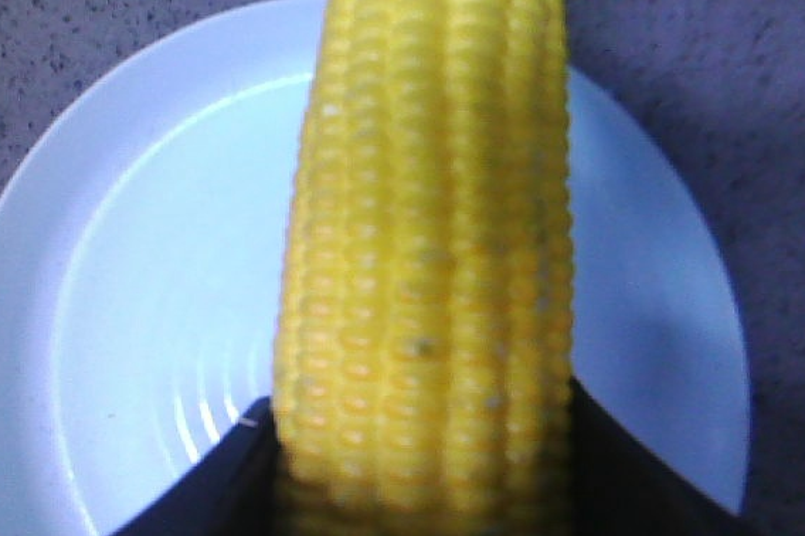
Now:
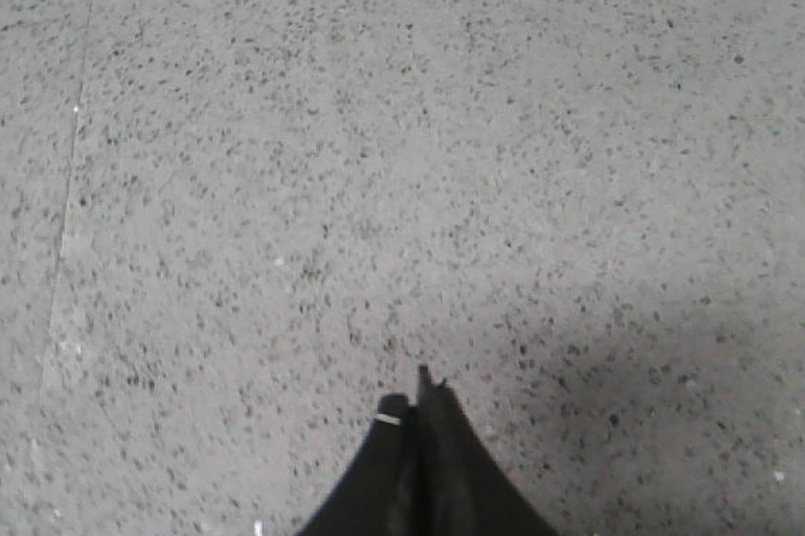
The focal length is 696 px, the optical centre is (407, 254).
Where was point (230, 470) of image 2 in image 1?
out of view
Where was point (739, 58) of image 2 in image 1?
out of view
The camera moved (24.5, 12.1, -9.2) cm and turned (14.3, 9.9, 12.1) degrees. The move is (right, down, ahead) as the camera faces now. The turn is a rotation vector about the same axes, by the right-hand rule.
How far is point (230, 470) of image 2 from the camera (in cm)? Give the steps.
Same point in image 1: out of view, so can't triangulate
Depth ≈ 20.6 cm
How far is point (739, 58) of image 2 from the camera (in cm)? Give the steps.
Same point in image 1: out of view, so can't triangulate
Depth ≈ 25.1 cm
